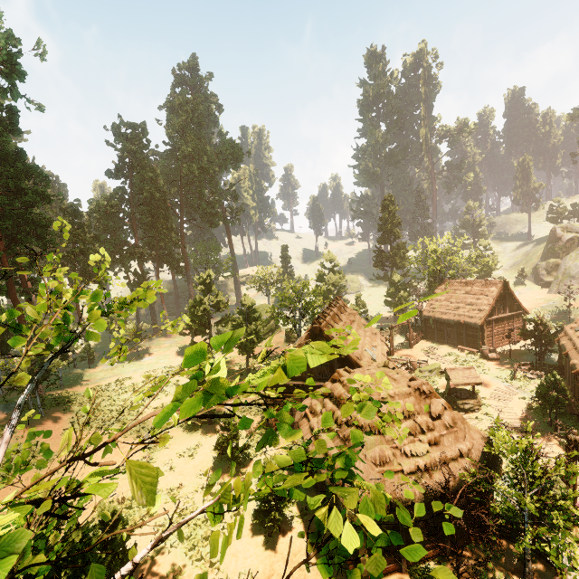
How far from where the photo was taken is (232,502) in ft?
13.9

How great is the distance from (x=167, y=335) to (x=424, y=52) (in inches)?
3740

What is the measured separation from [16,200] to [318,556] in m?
40.9

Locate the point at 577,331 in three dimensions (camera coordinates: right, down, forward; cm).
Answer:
(2331, 340, 2342)

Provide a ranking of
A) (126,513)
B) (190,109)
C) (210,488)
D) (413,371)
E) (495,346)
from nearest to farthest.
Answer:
(210,488) → (126,513) → (413,371) → (495,346) → (190,109)

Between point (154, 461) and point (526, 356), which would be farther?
point (526, 356)

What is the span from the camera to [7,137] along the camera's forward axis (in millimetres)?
29266

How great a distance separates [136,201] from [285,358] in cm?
5582

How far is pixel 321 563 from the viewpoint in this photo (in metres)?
3.96

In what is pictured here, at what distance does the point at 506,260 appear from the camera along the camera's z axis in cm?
7338

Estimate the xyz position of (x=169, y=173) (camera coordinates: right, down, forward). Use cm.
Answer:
(-2223, -2156, 5369)

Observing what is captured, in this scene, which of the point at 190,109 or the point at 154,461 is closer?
the point at 154,461

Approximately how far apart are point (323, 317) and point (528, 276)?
203ft

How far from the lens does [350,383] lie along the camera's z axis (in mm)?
5125

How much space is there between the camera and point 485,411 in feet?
70.0

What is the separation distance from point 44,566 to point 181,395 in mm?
3491

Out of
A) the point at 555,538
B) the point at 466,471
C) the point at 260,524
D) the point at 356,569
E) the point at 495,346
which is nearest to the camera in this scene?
the point at 356,569

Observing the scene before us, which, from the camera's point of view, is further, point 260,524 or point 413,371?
point 413,371

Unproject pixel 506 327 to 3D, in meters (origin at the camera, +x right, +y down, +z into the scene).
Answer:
(25.91, 4.60, 34.62)

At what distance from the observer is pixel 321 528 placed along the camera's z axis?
4297 mm

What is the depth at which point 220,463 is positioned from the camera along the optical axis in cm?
1848

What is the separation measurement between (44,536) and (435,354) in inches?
1438

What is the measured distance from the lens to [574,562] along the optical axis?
781 cm
